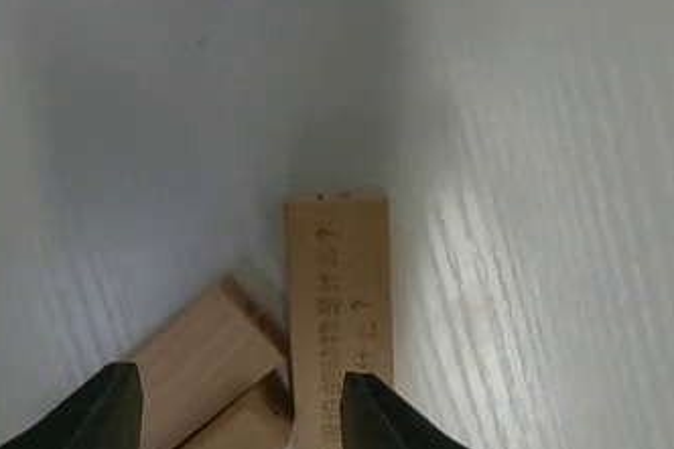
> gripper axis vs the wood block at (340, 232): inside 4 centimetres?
yes
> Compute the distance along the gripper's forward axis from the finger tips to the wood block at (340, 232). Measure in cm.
approx. 4.7 centimetres
